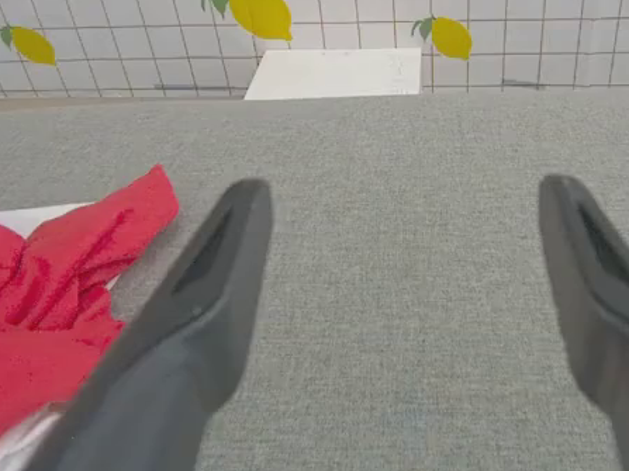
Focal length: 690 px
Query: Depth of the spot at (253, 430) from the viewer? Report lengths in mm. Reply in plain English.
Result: The spot at (253, 430) sits 250 mm from the camera.
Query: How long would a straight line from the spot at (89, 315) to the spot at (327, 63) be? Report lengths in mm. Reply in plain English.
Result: As the crow flies, the spot at (89, 315) to the spot at (327, 63) is 699 mm.
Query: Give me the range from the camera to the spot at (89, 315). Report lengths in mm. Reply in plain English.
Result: The range from the camera to the spot at (89, 315) is 276 mm.
